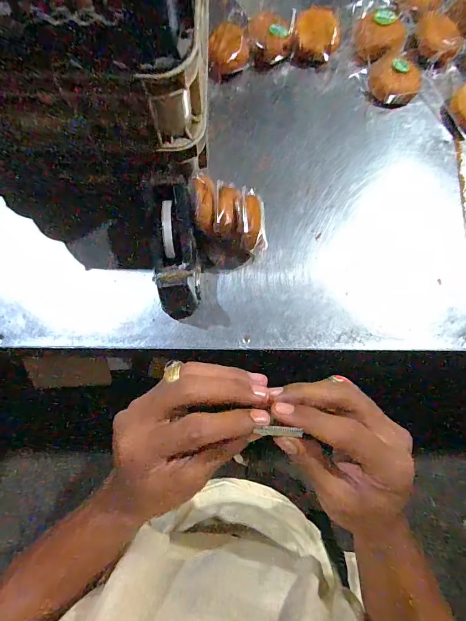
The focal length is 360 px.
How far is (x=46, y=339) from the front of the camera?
607mm

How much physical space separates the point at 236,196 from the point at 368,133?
0.33m

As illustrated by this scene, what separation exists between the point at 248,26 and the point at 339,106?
23.2cm

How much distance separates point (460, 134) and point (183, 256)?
1.952 feet

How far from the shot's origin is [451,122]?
702 millimetres

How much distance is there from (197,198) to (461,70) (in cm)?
61.0

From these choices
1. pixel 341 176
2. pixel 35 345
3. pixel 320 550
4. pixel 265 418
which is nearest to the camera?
pixel 265 418

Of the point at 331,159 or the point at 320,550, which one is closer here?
the point at 320,550

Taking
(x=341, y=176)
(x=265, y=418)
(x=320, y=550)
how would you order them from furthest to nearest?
(x=341, y=176) → (x=320, y=550) → (x=265, y=418)

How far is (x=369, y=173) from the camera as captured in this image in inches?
26.73

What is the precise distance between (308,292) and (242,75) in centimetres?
45.5

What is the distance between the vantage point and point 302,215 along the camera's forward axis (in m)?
0.68

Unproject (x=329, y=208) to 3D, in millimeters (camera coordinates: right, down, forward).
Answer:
(183, -192, 673)

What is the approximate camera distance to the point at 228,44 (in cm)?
70.2

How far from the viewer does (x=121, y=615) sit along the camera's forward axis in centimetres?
23.8

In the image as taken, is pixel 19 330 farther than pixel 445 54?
No

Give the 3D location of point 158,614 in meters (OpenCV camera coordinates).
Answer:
(-0.054, 0.223, 0.256)

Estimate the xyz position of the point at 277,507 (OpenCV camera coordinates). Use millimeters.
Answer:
(67, 296, 524)

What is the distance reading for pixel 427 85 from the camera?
71.6 centimetres

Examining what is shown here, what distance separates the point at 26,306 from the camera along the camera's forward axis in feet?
2.03

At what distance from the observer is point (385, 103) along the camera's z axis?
0.70 m

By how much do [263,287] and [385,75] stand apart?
1.568ft

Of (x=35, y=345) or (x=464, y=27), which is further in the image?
(x=464, y=27)
